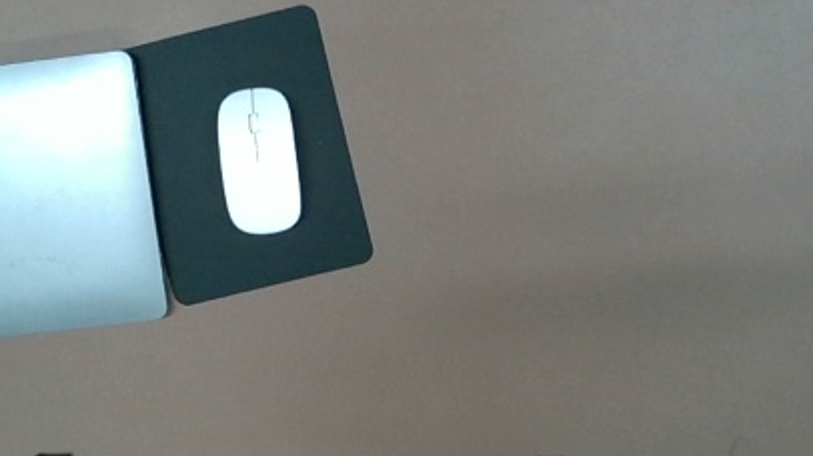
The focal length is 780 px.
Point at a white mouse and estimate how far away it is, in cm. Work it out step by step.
Position in the image: (255, 121)
Opposite edges: (250, 88), (266, 233)
Apparent span = √((266 - 250)² + (233 - 88)²) = 146 px
True span ≈ 11.3 cm
Depth = focal length · true span / apparent span = 780 · 11.3 / 146 = 60.4 cm
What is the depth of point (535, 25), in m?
0.608
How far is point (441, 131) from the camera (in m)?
0.615
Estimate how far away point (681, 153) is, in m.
0.620
